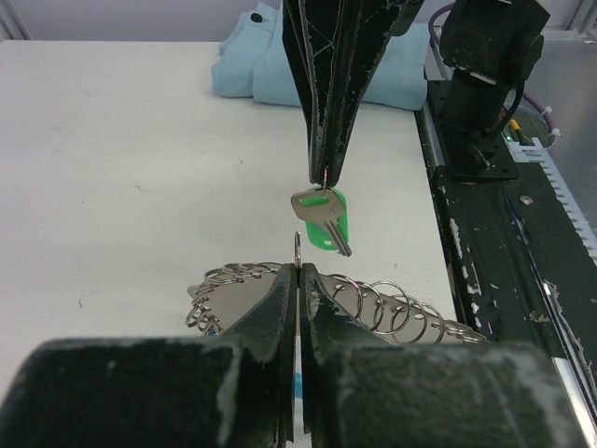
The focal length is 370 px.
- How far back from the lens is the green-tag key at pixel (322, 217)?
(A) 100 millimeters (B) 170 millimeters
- B
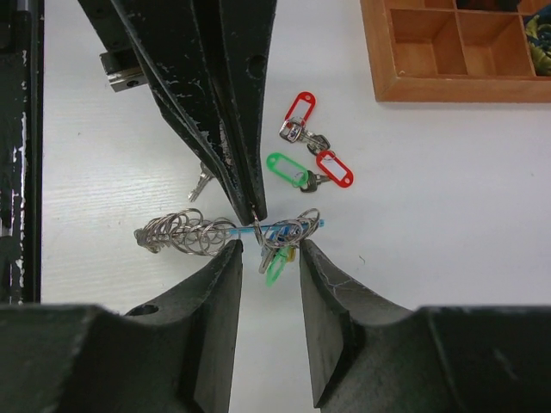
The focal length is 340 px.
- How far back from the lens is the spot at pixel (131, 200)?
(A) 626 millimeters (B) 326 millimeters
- B
